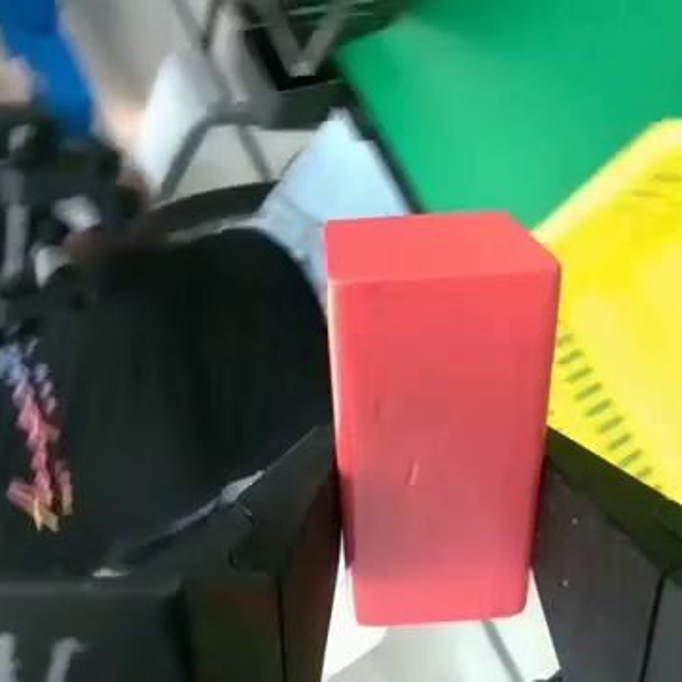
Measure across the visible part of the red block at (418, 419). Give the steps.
True span ~ 2.9 cm
Edges: (334, 423), (544, 414)
Apparent span = sqrt((544 - 334)**2 + (423 - 414)**2) = 210 px
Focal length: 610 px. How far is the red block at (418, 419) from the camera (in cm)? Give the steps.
Distance from the camera = focal length * true span / apparent span = 610 * 2.9 / 210 = 8.4 cm
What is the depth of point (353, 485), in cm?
8.8
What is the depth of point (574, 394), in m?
0.227
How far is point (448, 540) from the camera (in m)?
0.092
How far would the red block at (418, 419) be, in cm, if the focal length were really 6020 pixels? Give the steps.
Distance from the camera = focal length * true span / apparent span = 6020 * 2.9 / 210 = 83.1 cm
